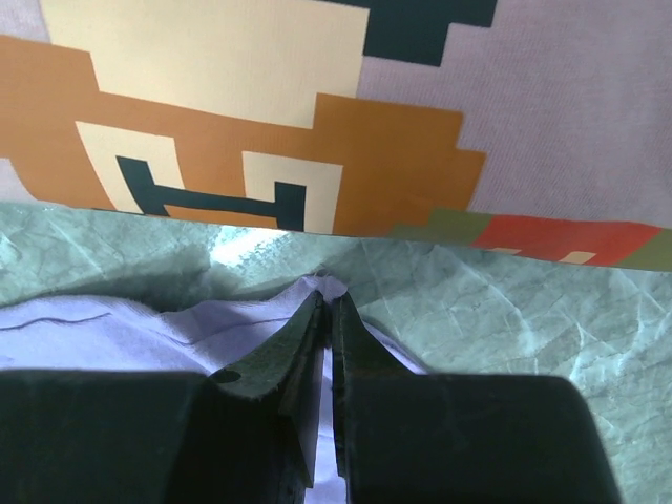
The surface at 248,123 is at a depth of 0.08 metres.
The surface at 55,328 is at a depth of 0.16 metres.
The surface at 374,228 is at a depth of 0.10 metres.
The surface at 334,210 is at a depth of 0.09 metres.
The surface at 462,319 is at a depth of 0.15 metres.
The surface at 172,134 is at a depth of 0.08 metres.
